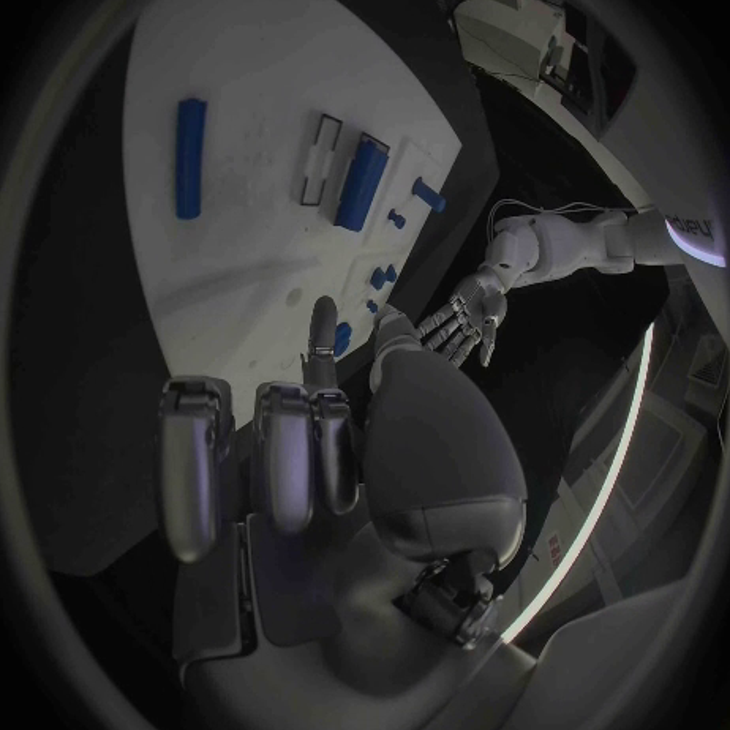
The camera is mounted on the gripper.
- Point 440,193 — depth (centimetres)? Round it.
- 31 centimetres
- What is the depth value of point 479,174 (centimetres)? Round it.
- 38 centimetres
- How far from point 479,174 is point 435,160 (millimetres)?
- 264 millimetres
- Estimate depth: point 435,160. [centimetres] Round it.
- 23 centimetres
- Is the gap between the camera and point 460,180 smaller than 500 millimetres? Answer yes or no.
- yes
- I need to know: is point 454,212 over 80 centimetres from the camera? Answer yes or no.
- no
